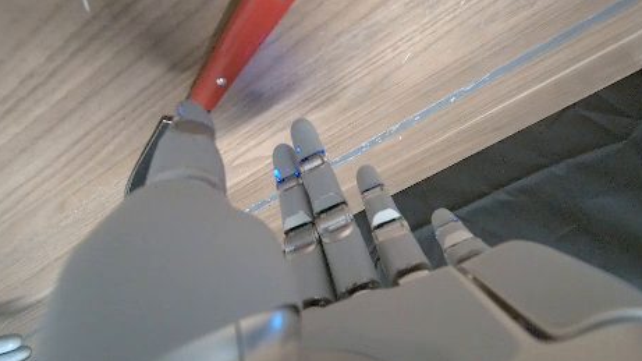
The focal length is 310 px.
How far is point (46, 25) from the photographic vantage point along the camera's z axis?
4.64 inches

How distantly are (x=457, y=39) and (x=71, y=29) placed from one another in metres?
0.226

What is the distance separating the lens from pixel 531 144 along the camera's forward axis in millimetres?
534

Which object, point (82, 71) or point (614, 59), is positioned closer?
point (82, 71)

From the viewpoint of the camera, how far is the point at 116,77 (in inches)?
5.77

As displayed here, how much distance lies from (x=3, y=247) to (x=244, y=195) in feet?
0.596

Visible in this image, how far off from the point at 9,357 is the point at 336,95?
38.0cm

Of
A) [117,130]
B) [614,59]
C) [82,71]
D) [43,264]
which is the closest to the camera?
[82,71]

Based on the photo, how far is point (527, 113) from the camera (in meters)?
0.473

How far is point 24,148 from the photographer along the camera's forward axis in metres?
0.158

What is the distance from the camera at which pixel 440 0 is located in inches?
7.58

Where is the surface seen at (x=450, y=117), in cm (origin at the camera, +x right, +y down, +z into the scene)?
(14.7, -6.4, 36.2)

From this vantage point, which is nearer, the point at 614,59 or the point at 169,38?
the point at 169,38

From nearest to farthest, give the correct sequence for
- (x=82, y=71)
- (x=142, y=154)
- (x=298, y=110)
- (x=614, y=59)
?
(x=82, y=71)
(x=142, y=154)
(x=298, y=110)
(x=614, y=59)

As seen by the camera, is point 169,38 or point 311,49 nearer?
point 169,38

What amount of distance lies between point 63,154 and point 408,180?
1.527 feet

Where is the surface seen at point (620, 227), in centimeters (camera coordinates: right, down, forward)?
(44.6, 6.6, 46.1)

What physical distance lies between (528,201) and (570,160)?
0.287 ft

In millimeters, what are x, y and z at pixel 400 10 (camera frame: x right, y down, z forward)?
(45, -87, 185)

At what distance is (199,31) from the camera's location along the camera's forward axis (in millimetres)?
145

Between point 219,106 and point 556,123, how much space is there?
571 millimetres

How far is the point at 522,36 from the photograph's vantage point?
0.269 metres

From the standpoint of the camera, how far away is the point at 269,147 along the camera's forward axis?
253 mm
